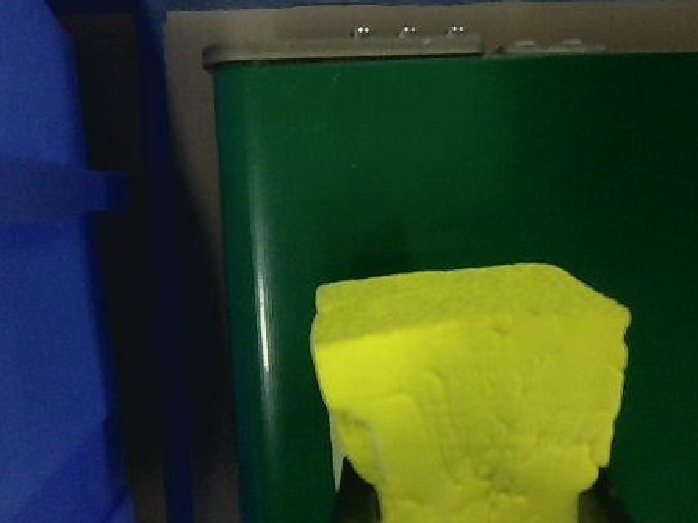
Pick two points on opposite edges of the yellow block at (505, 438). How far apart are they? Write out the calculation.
Actual size ≈ 5.2 cm
Edges: (340, 438), (611, 438)
Apparent size = 611 - 340 = 271 px
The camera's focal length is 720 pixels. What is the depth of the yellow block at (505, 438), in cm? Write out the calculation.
Distance from the camera = focal length * actual size / apparent size = 720 * 5.2 / 271 = 13.8 cm
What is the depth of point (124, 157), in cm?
26.1
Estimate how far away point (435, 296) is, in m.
0.15
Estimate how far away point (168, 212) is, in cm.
26.4
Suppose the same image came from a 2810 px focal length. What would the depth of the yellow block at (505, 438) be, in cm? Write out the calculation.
Distance from the camera = focal length * actual size / apparent size = 2810 * 5.2 / 271 = 53.9 cm
